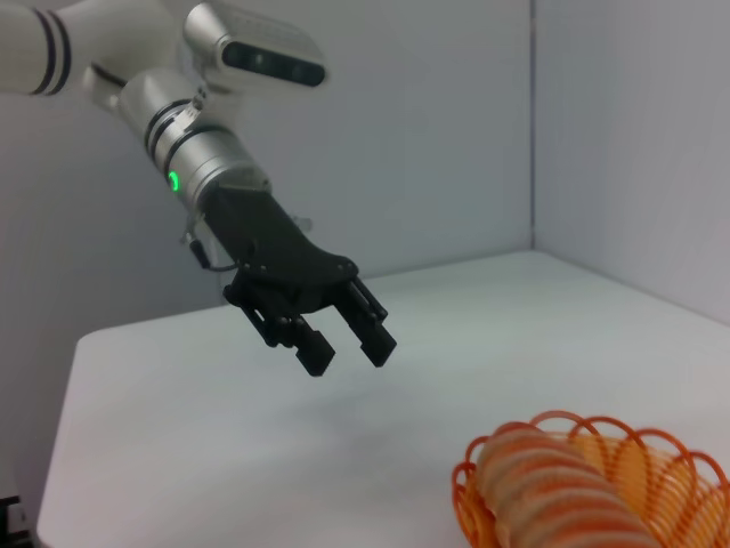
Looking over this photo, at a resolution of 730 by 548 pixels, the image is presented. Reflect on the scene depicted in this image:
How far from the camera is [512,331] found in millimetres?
668

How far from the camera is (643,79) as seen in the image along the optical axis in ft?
2.19

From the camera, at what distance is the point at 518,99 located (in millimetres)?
859

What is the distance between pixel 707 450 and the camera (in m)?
0.45

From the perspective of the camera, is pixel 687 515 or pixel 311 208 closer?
pixel 687 515

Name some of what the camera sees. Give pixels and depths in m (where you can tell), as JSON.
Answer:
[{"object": "basket", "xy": [673, 481], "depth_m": 0.368}, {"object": "bread", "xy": [559, 497]}]

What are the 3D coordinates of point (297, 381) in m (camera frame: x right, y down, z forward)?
(-0.066, 0.093, 0.606)

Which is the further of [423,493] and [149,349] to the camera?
[149,349]

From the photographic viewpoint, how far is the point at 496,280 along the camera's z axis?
82.8 cm

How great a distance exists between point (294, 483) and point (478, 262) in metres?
0.52

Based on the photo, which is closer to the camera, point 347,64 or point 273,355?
point 273,355

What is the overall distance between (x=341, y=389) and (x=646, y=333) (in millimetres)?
283

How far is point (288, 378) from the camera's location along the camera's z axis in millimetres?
614

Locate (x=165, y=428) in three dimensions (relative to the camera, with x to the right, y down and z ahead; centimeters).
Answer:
(-16.2, 12.0, 54.6)

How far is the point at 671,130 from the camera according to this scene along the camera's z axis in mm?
644

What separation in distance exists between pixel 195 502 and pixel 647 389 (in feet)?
1.11

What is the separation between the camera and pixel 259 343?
70.4 centimetres

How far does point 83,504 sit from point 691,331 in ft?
1.69
